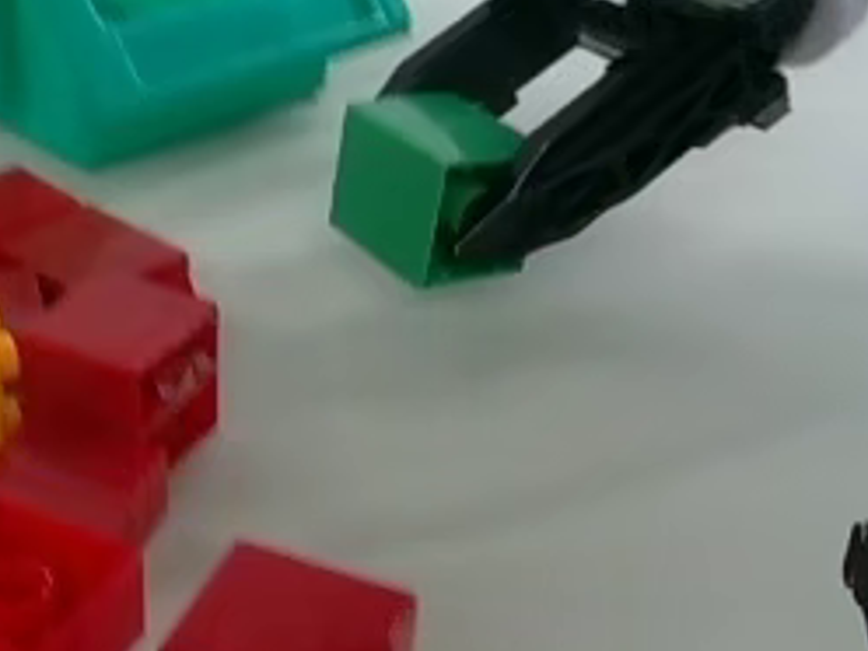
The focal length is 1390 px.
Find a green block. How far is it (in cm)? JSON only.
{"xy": [418, 155], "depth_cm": 31.7}
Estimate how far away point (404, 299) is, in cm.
32.9
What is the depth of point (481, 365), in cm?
30.3
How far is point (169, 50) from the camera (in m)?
0.36
